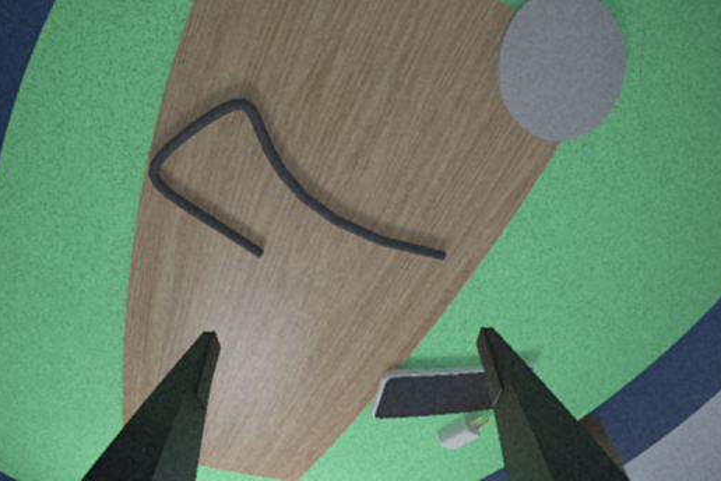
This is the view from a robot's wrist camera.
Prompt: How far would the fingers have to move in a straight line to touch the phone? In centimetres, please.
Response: 23.5

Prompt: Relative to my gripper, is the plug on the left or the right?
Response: right

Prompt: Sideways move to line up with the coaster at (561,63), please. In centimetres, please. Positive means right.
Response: 12.5

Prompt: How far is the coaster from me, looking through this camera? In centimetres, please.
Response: 19.4

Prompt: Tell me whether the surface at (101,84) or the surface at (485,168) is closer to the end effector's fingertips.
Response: surface at (485,168)

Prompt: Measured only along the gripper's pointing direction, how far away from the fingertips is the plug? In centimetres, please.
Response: 10.1

